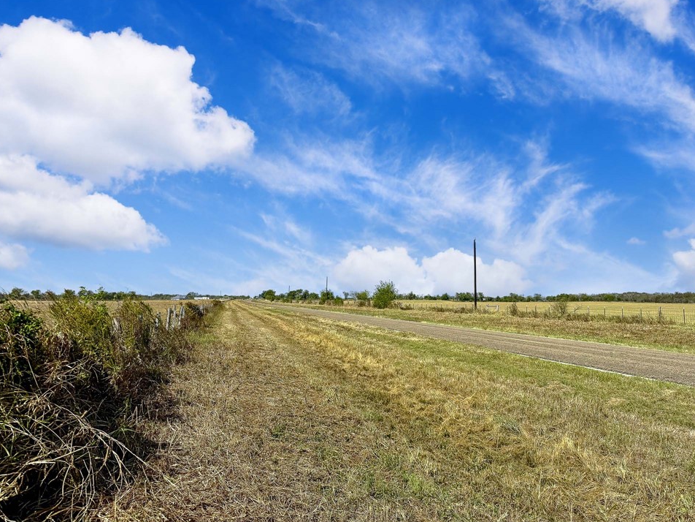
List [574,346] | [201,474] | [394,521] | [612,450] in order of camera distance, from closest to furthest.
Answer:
[394,521]
[201,474]
[612,450]
[574,346]

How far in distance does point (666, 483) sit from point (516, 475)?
161 centimetres

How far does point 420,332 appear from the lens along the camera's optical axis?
79.9ft

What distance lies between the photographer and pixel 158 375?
8.73 metres

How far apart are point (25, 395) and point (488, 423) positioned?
20.5 feet

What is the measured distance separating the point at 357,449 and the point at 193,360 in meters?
7.39

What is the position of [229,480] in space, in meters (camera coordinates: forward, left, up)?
(4.42, 1.29, -2.41)

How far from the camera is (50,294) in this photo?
642 centimetres

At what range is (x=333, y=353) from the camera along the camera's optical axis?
14445 mm

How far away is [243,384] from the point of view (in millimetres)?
8956

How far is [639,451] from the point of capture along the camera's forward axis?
5544 millimetres

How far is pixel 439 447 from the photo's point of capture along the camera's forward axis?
18.7ft

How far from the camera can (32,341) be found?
14.4 feet

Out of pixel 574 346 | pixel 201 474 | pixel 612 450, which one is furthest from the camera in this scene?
pixel 574 346

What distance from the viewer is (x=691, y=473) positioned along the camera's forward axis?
16.2 ft

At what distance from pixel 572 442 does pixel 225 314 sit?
40.2 m

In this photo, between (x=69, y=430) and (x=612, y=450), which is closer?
(x=69, y=430)

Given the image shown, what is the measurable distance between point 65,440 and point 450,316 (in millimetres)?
41285

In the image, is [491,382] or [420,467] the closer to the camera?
[420,467]

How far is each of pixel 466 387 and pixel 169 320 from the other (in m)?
12.0

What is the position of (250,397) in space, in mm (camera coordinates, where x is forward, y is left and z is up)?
(7947, 1908, -2698)

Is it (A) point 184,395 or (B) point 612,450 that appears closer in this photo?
(B) point 612,450

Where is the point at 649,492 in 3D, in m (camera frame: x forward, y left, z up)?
(4.43, -3.27, -2.51)
